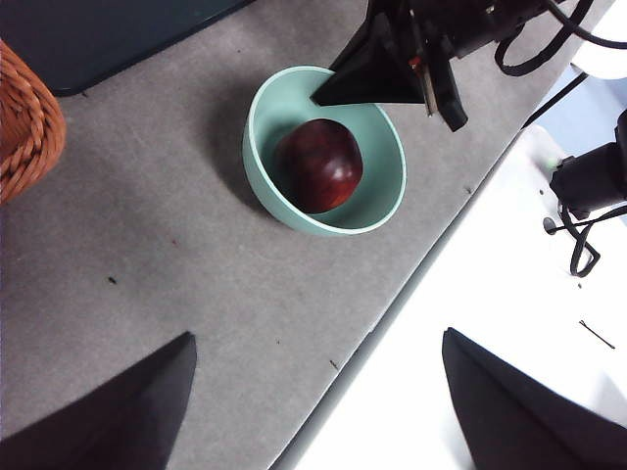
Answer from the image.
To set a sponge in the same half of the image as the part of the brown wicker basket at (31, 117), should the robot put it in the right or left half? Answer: left
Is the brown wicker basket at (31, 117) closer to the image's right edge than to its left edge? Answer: no
